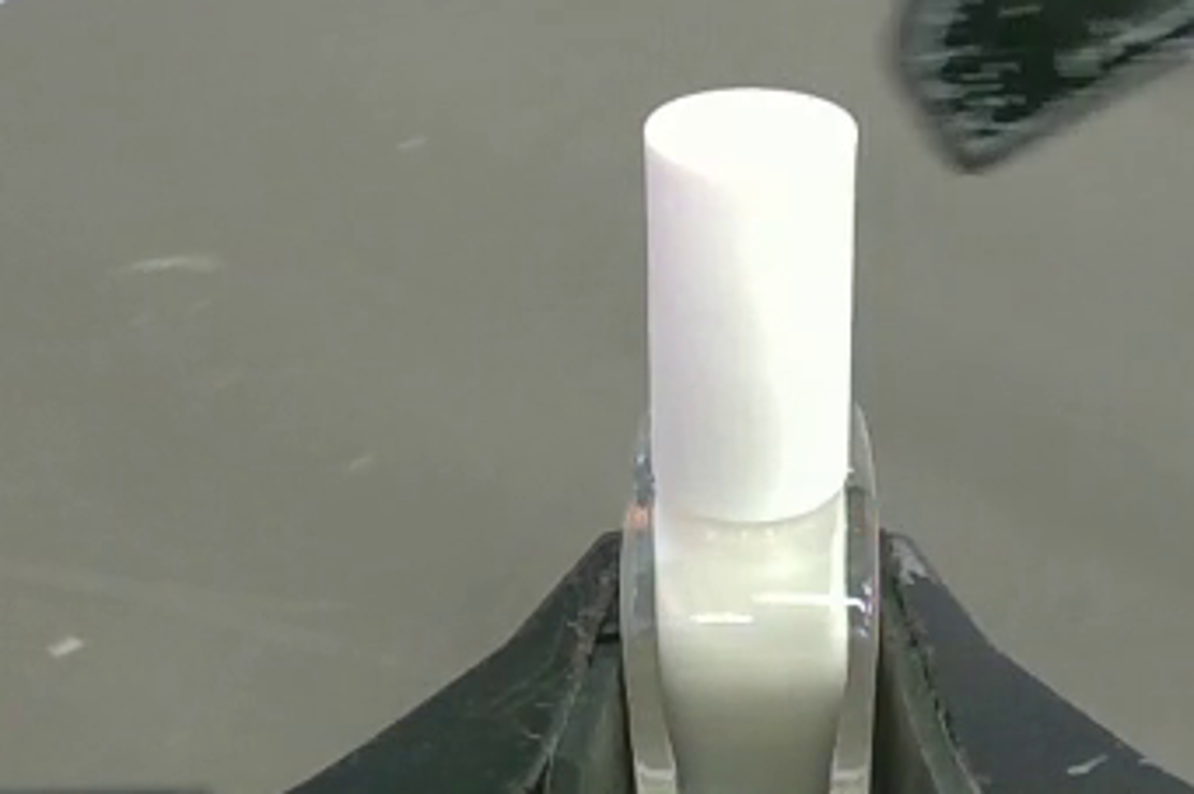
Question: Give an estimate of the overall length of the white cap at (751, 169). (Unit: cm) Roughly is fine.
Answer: about 3 centimetres

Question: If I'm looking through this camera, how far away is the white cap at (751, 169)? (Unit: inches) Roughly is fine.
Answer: about 4 inches

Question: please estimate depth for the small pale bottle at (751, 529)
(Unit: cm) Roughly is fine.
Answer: about 11 centimetres

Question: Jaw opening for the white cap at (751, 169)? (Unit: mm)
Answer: about 15 millimetres

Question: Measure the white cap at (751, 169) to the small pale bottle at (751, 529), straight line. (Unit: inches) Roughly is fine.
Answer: about 1 inch

